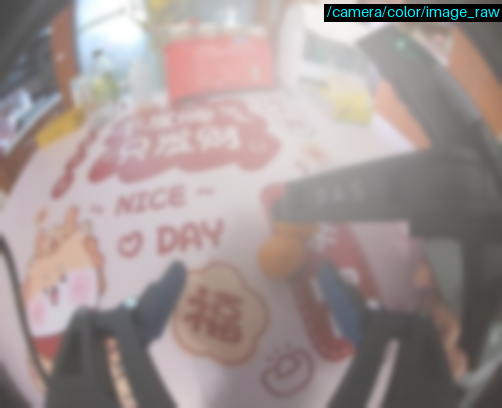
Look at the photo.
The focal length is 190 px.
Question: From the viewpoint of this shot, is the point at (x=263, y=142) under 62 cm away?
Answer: Yes

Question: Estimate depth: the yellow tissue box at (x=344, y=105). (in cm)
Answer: 35.2

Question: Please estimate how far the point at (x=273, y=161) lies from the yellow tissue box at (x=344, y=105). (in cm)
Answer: 26.7

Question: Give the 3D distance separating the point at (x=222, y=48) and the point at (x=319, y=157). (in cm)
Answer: 34.2

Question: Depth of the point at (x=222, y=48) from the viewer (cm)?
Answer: 32.2

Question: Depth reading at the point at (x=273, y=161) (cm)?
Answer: 26.5

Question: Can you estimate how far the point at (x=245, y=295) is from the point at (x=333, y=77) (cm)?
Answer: 50.9

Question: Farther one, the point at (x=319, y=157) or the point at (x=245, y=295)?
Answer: point at (x=319, y=157)

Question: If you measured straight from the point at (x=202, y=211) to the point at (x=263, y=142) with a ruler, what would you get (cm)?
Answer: 16.1

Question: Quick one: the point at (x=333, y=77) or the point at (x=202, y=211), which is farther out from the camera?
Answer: point at (x=333, y=77)

